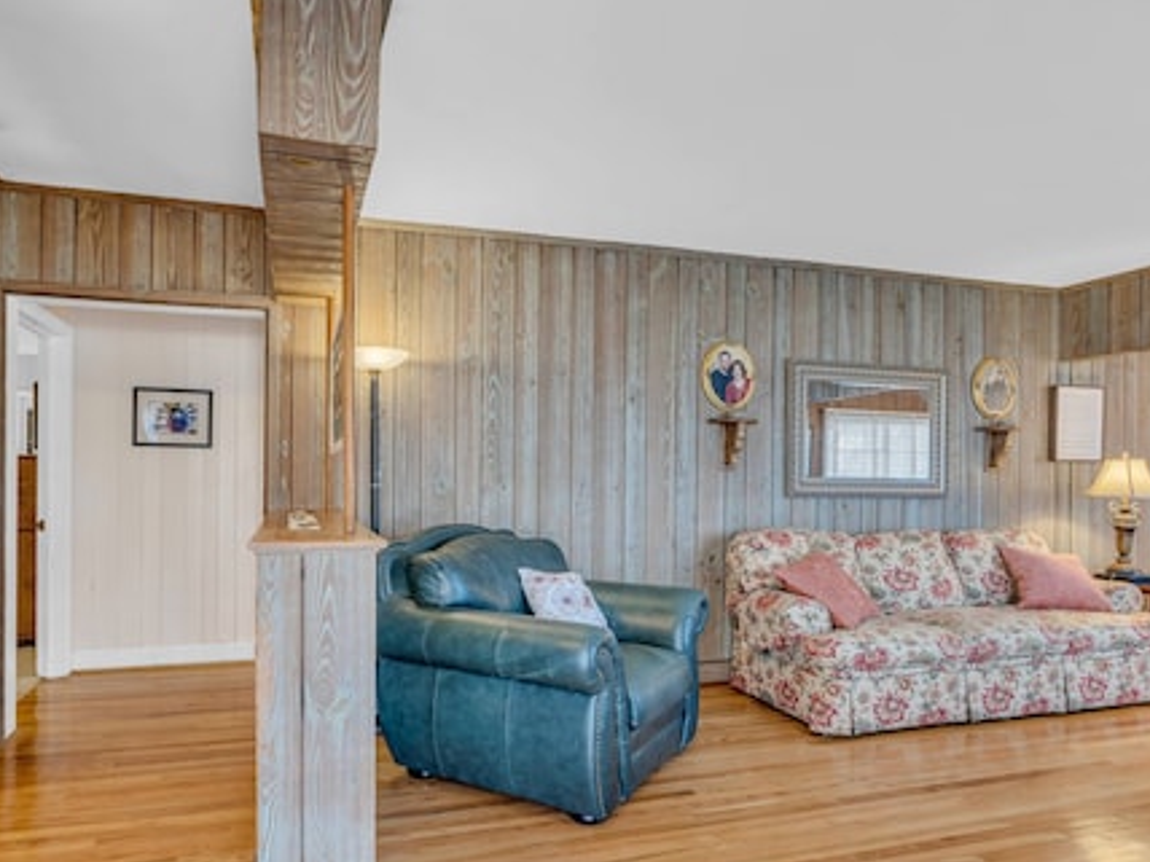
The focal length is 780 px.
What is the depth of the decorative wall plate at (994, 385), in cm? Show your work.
Edge pixels: (993, 357), (993, 421)
Physical size ≈ 39.6 cm
Apparent size = 421 - 357 = 64 px
Depth = focal length × physical size / apparent size = 780 × 39.6 / 64 = 482.6 cm
